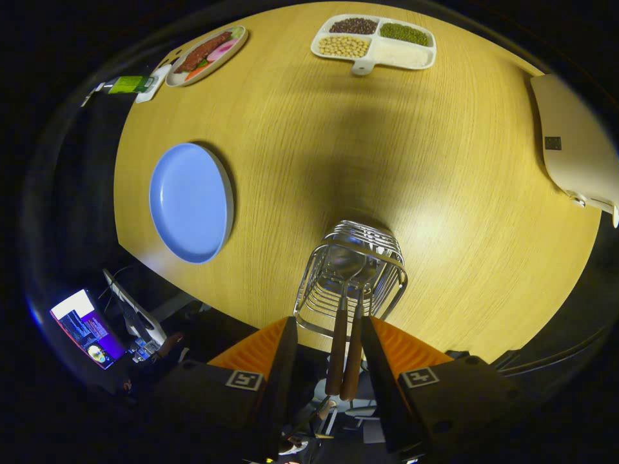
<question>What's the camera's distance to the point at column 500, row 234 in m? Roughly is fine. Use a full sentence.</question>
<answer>From where the picture was taken, the point at column 500, row 234 is about 0.17 m away.</answer>
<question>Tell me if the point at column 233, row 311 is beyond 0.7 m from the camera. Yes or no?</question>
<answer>no</answer>
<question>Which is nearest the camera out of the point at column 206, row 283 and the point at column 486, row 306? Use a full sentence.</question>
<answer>The point at column 206, row 283 and the point at column 486, row 306 differ in depth, and the closer of them is the point at column 486, row 306.</answer>
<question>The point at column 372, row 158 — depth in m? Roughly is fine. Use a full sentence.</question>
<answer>From where the picture was taken, the point at column 372, row 158 is about 0.21 m away.</answer>
